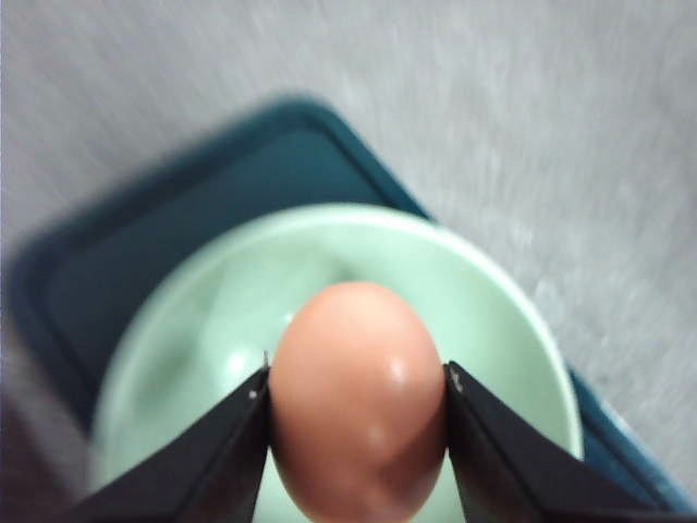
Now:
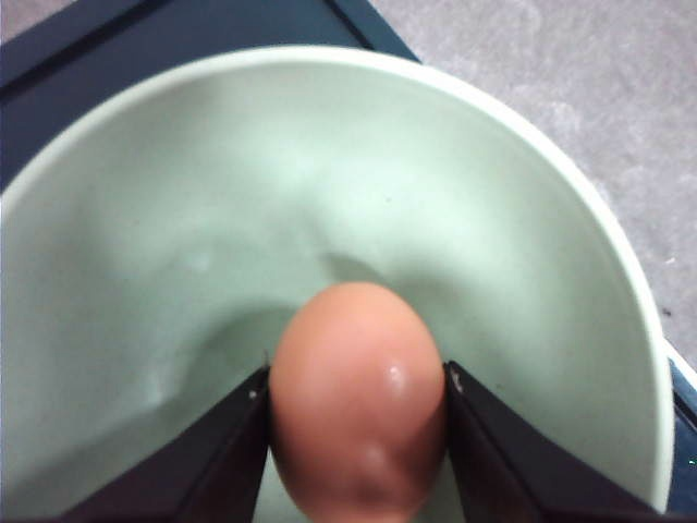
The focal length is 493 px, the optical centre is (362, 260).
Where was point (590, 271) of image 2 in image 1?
[527, 352]
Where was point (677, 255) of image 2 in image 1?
[610, 336]
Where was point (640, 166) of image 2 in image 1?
[579, 268]
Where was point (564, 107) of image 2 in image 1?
[520, 225]
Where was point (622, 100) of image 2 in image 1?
[563, 220]
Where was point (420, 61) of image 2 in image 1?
[414, 194]
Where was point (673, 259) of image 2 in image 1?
[607, 339]
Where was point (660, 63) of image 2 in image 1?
[591, 192]
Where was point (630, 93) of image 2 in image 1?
[569, 214]
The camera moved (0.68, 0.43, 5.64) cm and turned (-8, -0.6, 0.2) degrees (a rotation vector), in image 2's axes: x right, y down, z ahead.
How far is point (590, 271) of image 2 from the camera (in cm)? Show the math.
In image 1: (527, 352)
Lens distortion: small
Corrected for the turn = (527, 352) rotated by (8, 0.6, -0.2) degrees = (530, 282)
Parallax in x = 530 - 590 = -60 px
Pixels from centre = 530 - 362 = 168 px
Depth = (focal length × move right - pixels from centre × move ahead) / parallax = (493 × 0.68 - 168 × 5.64) / (-60) = (335.24 - 947.52) / (-60) = -612.28 / (-60) = 10.2 cm
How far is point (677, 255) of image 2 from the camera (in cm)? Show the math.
In image 1: (610, 336)
Lens distortion: small
Corrected for the turn = (610, 336) rotated by (8, 0.6, -0.2) degrees = (614, 266)
Parallax in x = 614 - 677 = -63 px
Pixels from centre = 614 - 362 = 252 px
Depth = (focal length × move right - pixels from centre × move ahead) / parallax = (493 × 0.68 - 252 × 5.64) / (-63) = (335.24 - 1421.28) / (-63) = -1086.04 / (-63) = 17.2 cm
